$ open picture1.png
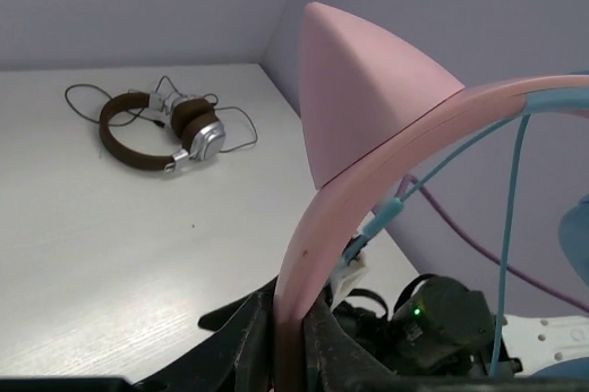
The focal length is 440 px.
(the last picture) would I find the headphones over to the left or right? Left
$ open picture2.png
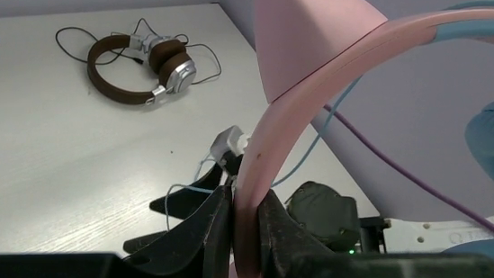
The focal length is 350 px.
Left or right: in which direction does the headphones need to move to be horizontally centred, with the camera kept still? Right
